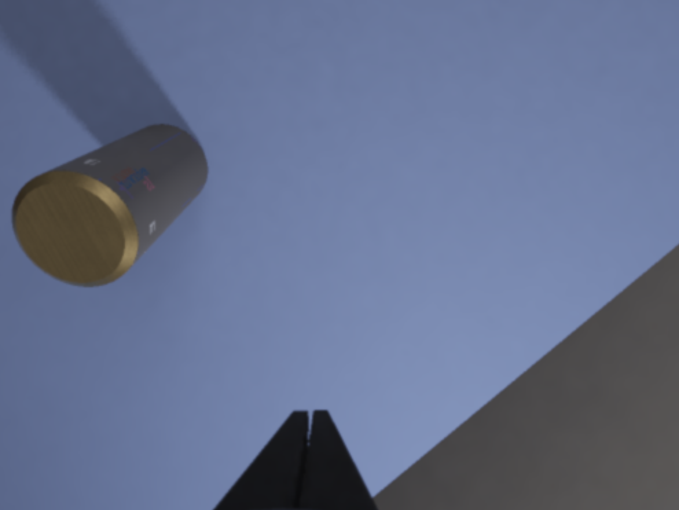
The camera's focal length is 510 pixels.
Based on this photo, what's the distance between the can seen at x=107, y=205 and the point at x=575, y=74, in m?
0.279 metres
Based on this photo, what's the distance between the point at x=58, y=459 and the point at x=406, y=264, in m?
0.349 metres
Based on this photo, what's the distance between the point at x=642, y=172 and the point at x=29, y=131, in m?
0.403 metres
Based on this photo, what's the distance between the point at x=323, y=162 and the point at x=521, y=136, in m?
0.130 metres
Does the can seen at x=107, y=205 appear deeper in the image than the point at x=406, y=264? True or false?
False
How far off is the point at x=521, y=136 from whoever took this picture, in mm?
332 millimetres
